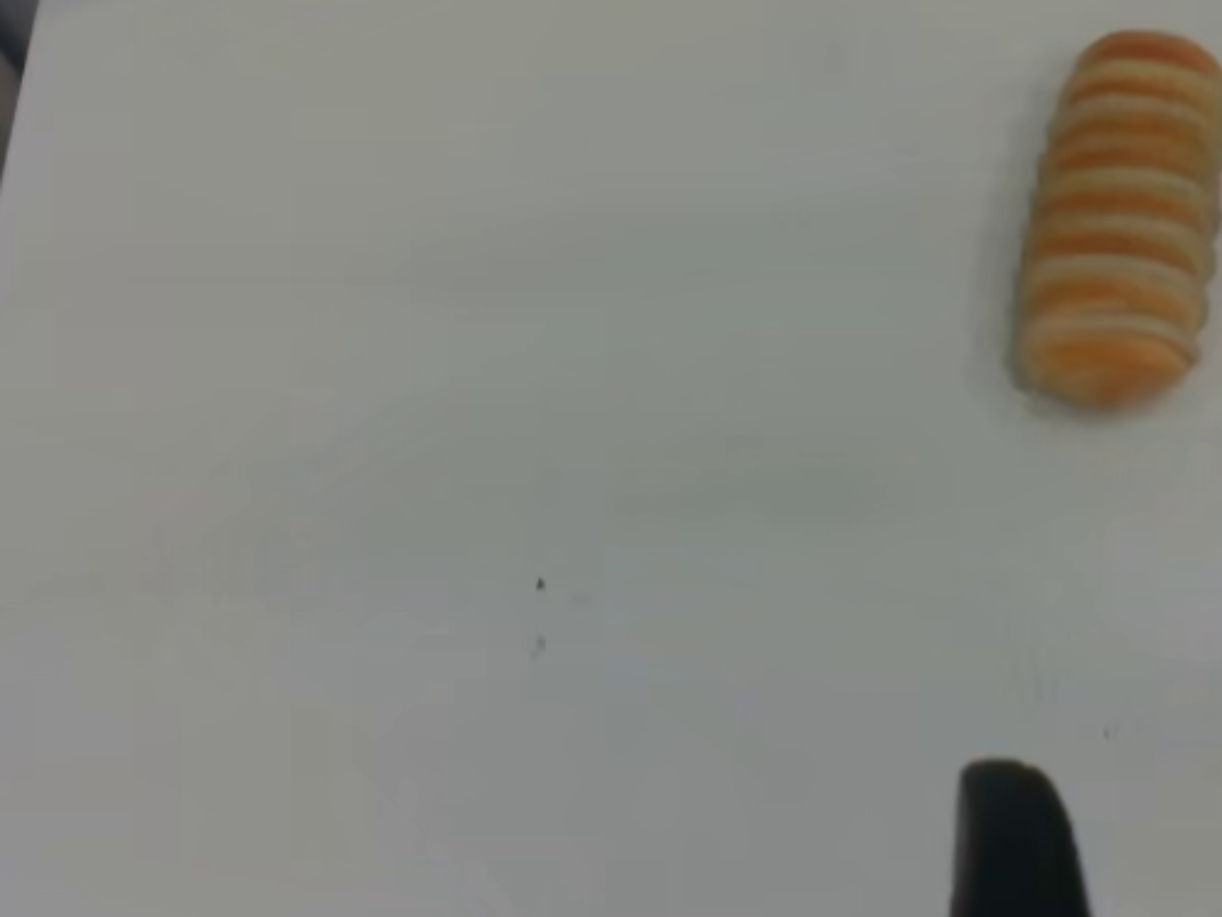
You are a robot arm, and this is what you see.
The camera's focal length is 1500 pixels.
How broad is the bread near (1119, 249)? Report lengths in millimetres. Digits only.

62

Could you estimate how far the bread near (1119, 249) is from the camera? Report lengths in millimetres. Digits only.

507

